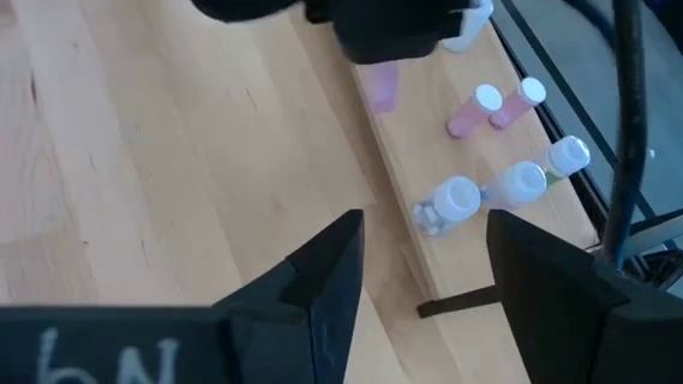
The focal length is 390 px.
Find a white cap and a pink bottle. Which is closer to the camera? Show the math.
White cap: at (457, 193), depth ≈ 29.4 cm
Pink bottle: at (529, 95), depth ≈ 36.1 cm
Comparison: 29.4 < 36.1
Closer to the camera: white cap
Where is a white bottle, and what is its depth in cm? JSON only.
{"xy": [473, 23], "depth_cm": 40.0}
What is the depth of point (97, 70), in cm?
34.6
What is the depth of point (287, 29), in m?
0.429
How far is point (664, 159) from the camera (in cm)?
194.2
